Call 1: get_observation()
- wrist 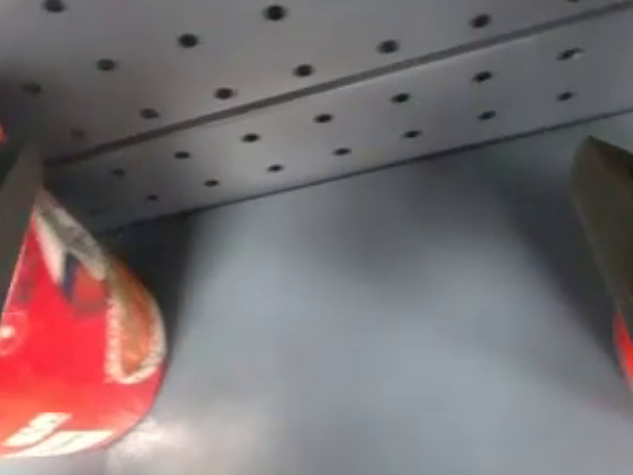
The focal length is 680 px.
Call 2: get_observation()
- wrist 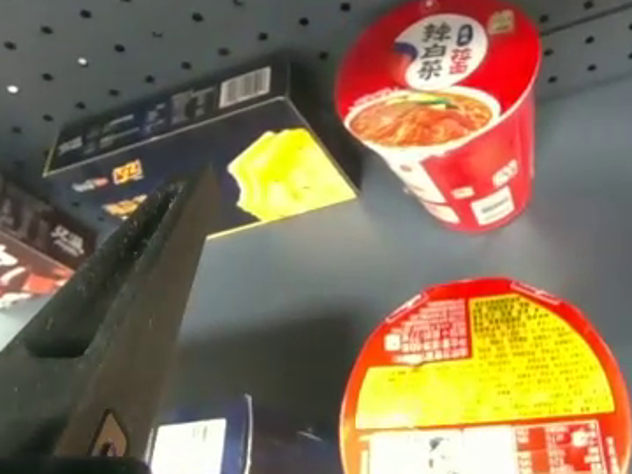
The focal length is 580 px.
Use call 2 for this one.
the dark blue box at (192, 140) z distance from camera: 13.2 inches.
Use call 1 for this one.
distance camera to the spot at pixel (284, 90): 7.9 inches.
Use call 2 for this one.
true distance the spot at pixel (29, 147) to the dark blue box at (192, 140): 5.2 inches.
